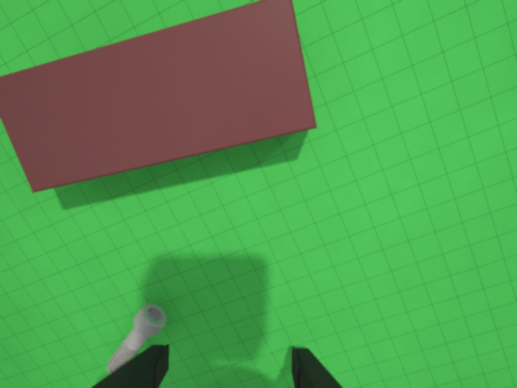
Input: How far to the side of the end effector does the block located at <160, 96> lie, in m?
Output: I need to move sideways to line up with the block located at <160, 96>, and the move is 0.017 metres to the left.
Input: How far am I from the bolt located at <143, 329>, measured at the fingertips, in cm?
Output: Right now, the bolt located at <143, 329> is 3.8 centimetres from the gripper tips.
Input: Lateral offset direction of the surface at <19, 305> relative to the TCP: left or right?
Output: From the hand's current position, the surface at <19, 305> is to the left.
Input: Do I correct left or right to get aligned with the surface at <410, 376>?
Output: Relative to the gripper, the surface at <410, 376> is on the right.
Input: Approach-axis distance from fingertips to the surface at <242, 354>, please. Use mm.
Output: The fingertips would draw even with the surface at <242, 354> after a forward move of 11 millimetres.
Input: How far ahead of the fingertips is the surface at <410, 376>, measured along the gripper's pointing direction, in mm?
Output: The forward offset of the surface at <410, 376> from the gripper's fingertips along the approach axis is 6 millimetres.
